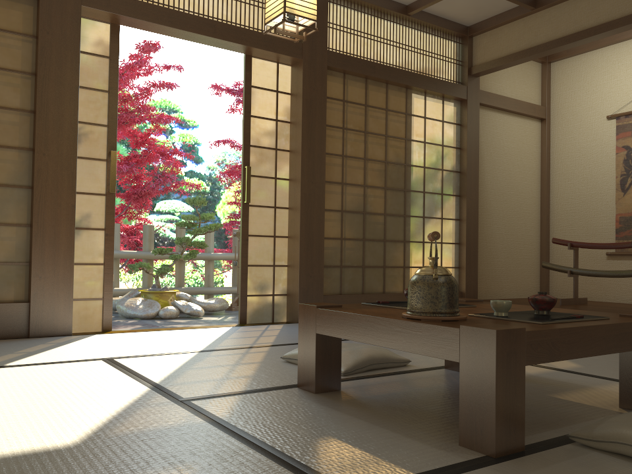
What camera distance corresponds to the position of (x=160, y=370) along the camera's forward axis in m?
2.71

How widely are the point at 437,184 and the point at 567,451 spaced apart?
4471mm

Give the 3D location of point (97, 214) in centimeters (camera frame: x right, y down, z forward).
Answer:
(-156, -16, 416)

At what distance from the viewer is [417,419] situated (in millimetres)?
1976

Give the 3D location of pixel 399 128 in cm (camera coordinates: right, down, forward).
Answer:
(81, -105, 569)

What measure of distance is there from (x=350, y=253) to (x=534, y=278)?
269cm

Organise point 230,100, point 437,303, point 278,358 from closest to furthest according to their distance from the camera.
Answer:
1. point 437,303
2. point 278,358
3. point 230,100

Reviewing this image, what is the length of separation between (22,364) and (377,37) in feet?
13.9

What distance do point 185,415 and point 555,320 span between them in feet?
4.16

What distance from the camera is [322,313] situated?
2287 mm

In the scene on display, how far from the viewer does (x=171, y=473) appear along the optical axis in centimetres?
143

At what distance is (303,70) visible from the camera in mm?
4951

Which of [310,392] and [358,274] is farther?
[358,274]

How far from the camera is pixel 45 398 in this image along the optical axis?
7.05 ft

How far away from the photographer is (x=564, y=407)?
2182mm

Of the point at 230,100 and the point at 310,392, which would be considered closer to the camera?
the point at 310,392

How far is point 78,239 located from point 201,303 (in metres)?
2.48

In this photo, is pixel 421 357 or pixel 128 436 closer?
pixel 128 436

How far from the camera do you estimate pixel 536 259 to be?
6.83 meters

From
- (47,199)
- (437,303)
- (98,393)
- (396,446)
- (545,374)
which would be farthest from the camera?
(47,199)

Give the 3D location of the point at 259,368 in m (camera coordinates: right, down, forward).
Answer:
(-0.27, 0.64, 2.82)

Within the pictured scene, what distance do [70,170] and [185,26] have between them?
140 cm

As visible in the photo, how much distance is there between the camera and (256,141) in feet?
16.1
